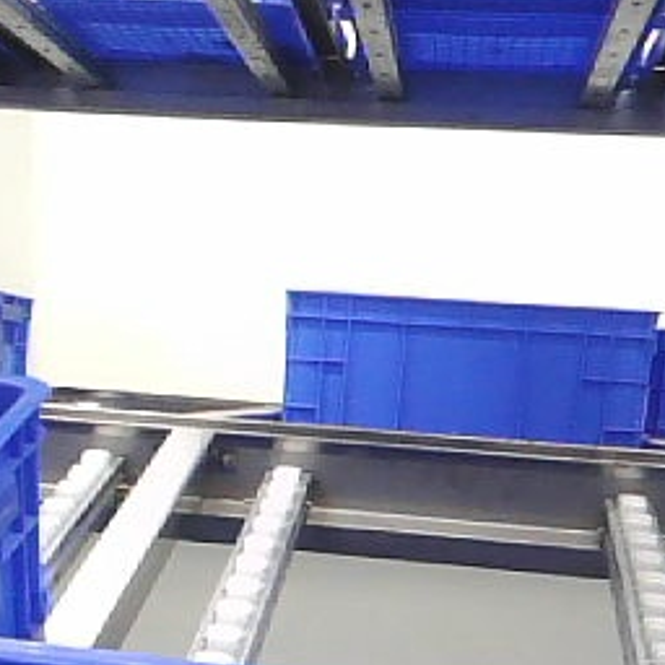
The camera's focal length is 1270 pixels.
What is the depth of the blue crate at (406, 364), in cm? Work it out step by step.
True span: about 40.1 cm
Edge pixels: (285, 358), (649, 379)
Span in pixels = sqrt((649 - 285)^2 + (379 - 358)^2) = 365 px
Depth = focal length * true span / span in pixels = 1270 * 40.1 / 365 = 139.5 cm
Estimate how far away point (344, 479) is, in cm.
112.1
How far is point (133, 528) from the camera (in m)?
0.957
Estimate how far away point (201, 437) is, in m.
1.120
